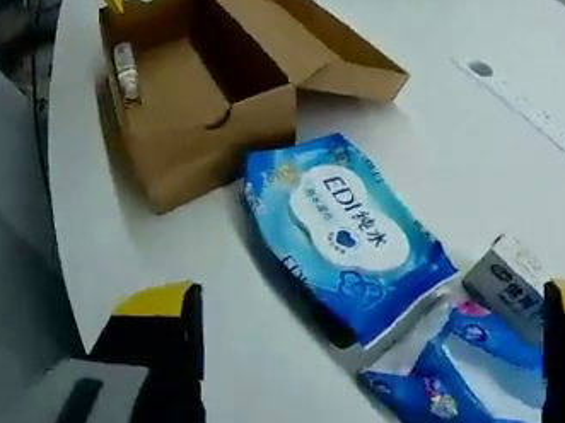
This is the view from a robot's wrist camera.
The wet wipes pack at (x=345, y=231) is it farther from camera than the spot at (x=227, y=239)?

no

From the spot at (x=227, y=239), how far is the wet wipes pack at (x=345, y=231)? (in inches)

about 4.3 in

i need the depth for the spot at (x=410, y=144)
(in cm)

about 37.3 cm

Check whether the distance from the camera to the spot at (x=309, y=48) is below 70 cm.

yes

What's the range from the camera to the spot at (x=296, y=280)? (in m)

about 0.259 m

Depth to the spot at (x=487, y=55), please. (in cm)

about 47.0 cm

